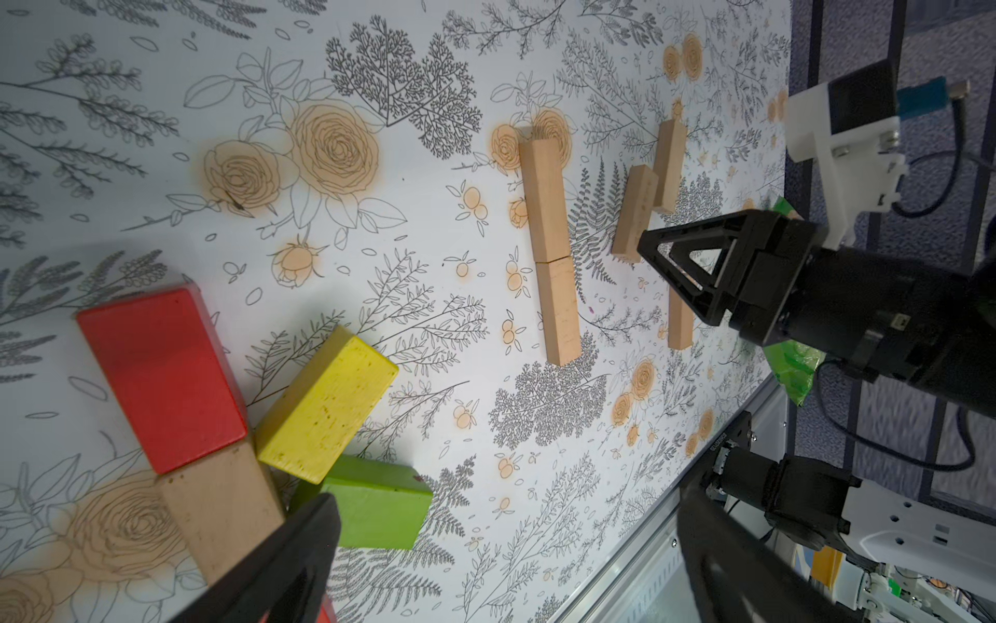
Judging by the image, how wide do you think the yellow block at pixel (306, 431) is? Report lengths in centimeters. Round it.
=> Approximately 4 cm.
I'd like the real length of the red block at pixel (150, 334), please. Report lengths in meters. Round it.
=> It comes to about 0.06 m.
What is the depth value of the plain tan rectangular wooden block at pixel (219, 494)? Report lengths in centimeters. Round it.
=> 13 cm, roughly.
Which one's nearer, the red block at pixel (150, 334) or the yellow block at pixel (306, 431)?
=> Looks like the red block.
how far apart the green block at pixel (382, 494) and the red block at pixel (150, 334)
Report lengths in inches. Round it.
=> About 4 in.
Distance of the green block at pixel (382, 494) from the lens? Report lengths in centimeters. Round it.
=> It's 17 cm away.
